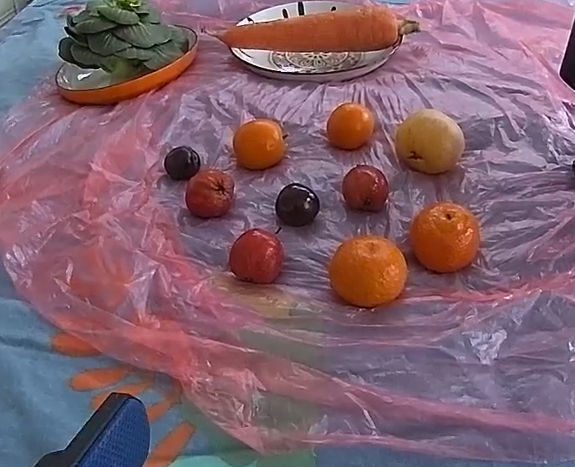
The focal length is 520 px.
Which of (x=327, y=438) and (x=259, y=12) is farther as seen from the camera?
(x=259, y=12)

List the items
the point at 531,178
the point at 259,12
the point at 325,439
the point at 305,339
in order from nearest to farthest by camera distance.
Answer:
the point at 325,439, the point at 305,339, the point at 531,178, the point at 259,12

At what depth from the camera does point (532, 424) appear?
0.225 m

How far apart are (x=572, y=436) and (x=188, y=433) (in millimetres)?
197

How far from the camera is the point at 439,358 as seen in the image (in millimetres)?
261

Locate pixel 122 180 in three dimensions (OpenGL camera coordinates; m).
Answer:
(-0.128, 0.040, -0.381)

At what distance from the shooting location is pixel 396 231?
33.9cm

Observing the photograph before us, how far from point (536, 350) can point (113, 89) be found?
452 millimetres

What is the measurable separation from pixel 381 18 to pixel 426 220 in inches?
11.56

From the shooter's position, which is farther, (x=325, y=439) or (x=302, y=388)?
(x=302, y=388)

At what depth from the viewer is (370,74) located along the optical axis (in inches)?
19.56

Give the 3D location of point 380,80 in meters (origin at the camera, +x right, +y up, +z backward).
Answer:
(0.088, 0.149, -0.477)

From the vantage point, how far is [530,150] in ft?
1.252

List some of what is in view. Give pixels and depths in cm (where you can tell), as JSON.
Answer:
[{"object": "plate", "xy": [314, 63]}, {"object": "yellow pear", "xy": [429, 139], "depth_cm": 36.5}, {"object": "pink plastic sheet", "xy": [445, 354], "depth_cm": 26.2}, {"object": "orange dish", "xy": [126, 90], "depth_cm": 50.0}]

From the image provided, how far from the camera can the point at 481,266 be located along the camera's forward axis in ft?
1.021

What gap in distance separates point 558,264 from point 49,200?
0.367m

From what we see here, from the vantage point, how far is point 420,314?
0.288 m

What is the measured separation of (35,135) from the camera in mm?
448
